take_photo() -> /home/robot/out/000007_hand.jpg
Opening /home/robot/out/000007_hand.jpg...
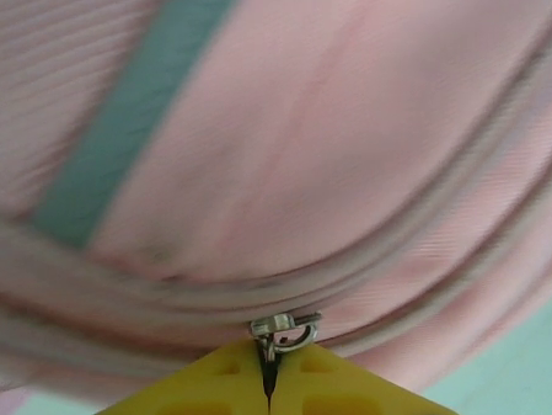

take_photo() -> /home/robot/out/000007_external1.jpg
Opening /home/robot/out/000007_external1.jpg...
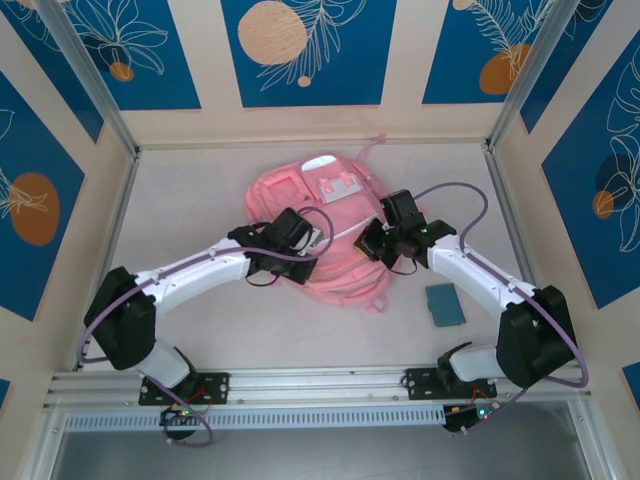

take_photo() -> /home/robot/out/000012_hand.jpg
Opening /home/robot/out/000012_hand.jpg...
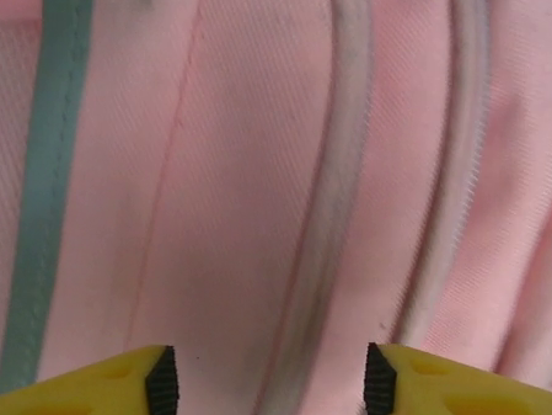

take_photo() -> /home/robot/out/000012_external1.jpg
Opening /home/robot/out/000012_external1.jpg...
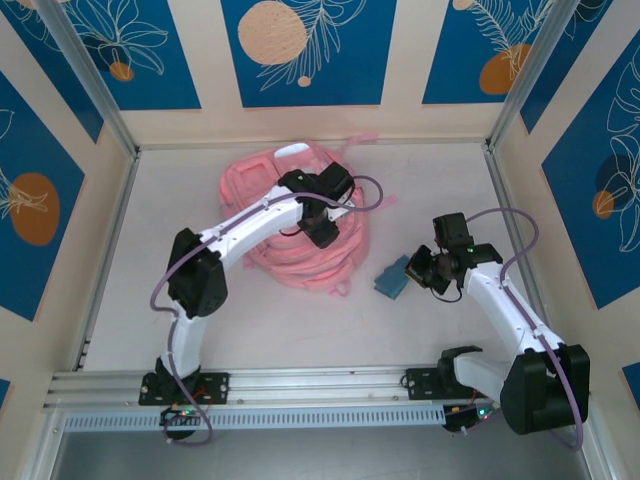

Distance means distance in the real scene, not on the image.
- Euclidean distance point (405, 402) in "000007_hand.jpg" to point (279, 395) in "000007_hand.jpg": 1.8 cm
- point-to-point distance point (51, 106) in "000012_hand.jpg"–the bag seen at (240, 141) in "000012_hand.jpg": 4.0 cm
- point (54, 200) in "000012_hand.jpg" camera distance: 10.4 cm
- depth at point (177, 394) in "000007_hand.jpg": 7.2 cm
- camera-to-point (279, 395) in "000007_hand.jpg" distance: 7.1 cm
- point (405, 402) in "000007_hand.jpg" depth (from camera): 6.9 cm
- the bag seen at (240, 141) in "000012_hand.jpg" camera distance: 10.2 cm
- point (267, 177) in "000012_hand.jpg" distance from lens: 10.4 cm
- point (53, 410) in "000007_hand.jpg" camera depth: 18.3 cm
